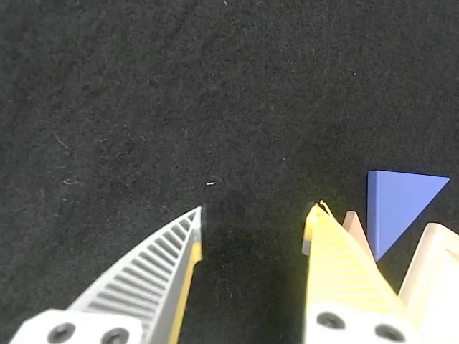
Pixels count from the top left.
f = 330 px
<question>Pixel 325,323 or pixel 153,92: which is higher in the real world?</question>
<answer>pixel 325,323</answer>
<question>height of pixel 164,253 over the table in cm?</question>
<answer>5.1 cm</answer>
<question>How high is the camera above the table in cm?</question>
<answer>15.5 cm</answer>
